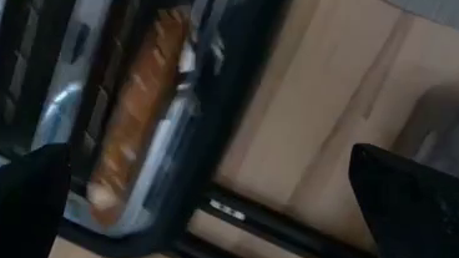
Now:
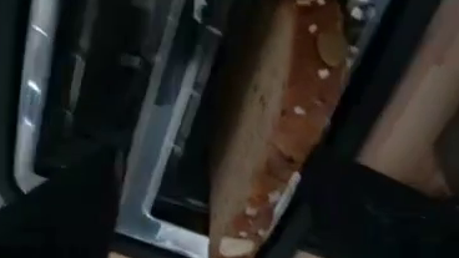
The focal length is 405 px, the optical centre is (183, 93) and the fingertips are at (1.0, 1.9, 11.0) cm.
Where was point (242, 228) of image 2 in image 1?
[102, 175]
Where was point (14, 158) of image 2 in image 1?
out of view
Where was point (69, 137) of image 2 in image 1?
[9, 124]
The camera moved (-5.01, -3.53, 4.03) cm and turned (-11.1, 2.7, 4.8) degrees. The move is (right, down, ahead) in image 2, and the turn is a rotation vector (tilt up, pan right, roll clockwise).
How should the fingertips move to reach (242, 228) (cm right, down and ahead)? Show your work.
Match in image 1: (102, 175)
Lens distortion: small
Without the rotation = (102, 175) rotated by (11.1, -2.7, -4.8) degrees = (88, 103)
Parallax in x = 88 - 242 = -154 px
Pixels from centre = 88 - 183 = -95 px
Depth = (focal length * move right - pixels from centre * move ahead) / parallax = (405 * (-5.01) - (-95) * 4.03) / (-154) = (-2029.05 - (-382.85)) / (-154) = -1646.2 / (-154) = 10.7 cm
Right of the camera = (x - centre x) * depth / focal length = (242 - 183) * 10.7 / 405 = 1.6 cm
Down from the camera = (y - centre y) * depth / focal length = (228 - 93) * 10.7 / 405 = 3.6 cm
Offset = (right, down, depth) - fingertips = (1.6, 3.6, 10.7) - (1.0, 1.9, 11.0) = (0.6, 1.7, -0.3) cm
Between the fingers? maybe
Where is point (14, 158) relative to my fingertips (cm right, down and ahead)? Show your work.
Match in image 1: out of view, so can't triangulate
Estimated depth: about 14.9 cm
Right of the camera = (x - centre x) * depth / focal length = (14 - 183) * 14.9 / 405 = -6.2 cm
Down from the camera = (y - centre y) * depth / focal length = (158 - 93) * 14.9 / 405 = 2.4 cm
Offset = (right, down, depth) - fingertips = (-6.2, 2.4, 14.9) - (1.0, 1.9, 11.0) = (-7.2, 0.5, 3.9) cm
Between the fingers? no
